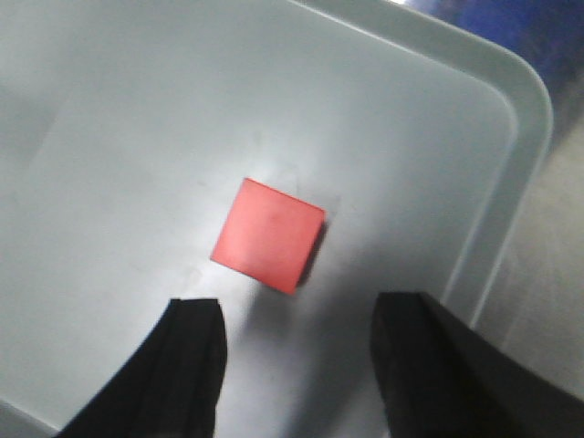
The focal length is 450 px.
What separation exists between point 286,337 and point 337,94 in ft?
0.374

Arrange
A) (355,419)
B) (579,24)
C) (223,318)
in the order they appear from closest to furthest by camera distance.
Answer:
(223,318)
(355,419)
(579,24)

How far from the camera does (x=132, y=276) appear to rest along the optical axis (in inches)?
8.24

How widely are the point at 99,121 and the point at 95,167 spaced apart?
2.2 cm

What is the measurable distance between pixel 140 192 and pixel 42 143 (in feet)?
0.172

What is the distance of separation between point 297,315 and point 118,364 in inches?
3.29

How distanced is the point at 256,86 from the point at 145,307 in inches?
4.52

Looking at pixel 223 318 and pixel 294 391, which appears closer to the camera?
pixel 223 318

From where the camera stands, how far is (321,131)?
0.700ft

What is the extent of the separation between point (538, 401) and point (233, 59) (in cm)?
19.0

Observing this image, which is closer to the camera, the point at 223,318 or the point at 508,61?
the point at 223,318

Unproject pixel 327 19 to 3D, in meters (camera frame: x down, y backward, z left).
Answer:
(-0.087, -0.219, -0.018)

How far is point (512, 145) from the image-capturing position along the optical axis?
0.682ft

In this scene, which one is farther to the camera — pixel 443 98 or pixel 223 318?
pixel 443 98

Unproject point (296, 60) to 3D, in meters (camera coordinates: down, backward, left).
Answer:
(-0.068, -0.218, -0.003)

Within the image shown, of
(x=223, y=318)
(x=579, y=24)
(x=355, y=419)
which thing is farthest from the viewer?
(x=579, y=24)

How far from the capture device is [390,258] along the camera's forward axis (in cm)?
20.4

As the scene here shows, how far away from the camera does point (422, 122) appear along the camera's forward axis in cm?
21.1

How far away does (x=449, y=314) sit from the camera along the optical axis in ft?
0.324

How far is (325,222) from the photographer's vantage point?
0.209 metres

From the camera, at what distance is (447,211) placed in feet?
0.675

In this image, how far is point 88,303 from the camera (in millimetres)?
209

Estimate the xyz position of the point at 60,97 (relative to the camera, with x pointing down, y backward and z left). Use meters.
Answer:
(-0.050, -0.220, 0.109)
